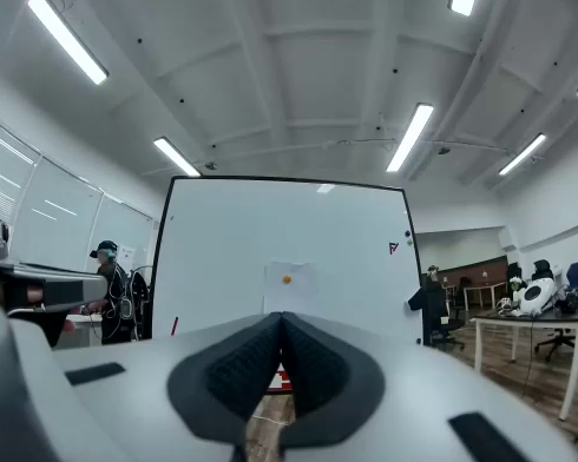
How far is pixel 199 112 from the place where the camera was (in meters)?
2.560

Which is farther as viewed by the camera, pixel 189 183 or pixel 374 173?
pixel 374 173

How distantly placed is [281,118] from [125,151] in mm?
3352

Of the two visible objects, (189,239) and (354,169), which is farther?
(354,169)

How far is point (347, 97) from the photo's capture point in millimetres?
2414

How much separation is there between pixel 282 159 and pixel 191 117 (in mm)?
2106

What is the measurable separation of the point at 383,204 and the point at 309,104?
2.652 metres

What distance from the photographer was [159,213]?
369.6 cm

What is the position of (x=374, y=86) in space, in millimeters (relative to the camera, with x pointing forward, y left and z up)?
(2121, -1339, 2193)

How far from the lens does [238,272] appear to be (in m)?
0.674

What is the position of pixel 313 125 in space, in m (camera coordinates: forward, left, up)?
(3.016, -0.469, 1.973)

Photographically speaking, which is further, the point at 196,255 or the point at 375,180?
the point at 375,180

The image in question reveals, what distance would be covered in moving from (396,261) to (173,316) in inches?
39.60

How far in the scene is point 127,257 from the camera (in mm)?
2740

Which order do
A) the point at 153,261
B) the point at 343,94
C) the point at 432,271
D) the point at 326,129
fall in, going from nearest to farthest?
the point at 153,261, the point at 343,94, the point at 326,129, the point at 432,271

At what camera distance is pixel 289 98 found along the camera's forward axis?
249.6 cm

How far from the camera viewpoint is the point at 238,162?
12.846 feet

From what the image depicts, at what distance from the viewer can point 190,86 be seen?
202.5 cm

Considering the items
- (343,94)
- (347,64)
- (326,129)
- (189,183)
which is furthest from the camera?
(326,129)

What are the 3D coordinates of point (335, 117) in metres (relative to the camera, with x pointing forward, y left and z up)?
(2.841, -0.864, 2.055)

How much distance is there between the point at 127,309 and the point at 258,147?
3.599 metres

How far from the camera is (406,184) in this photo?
4.233m

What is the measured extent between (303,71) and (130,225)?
417.1 centimetres
